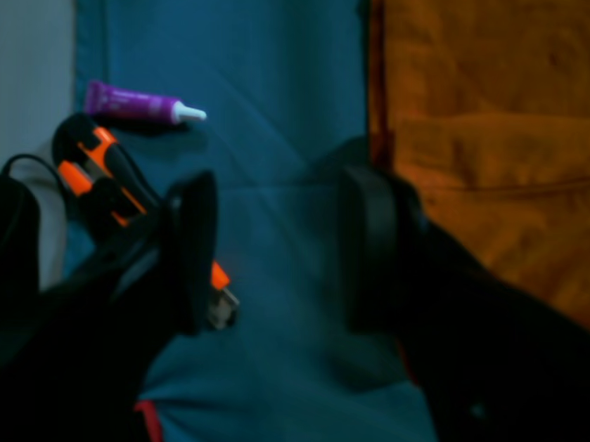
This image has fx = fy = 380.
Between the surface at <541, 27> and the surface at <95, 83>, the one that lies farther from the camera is the surface at <95, 83>.
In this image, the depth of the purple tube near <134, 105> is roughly 22.9 cm.
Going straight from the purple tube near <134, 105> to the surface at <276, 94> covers 8.5 cm.
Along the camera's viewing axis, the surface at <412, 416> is 19.4 cm out.
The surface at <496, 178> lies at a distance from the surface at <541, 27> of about 8.3 cm.
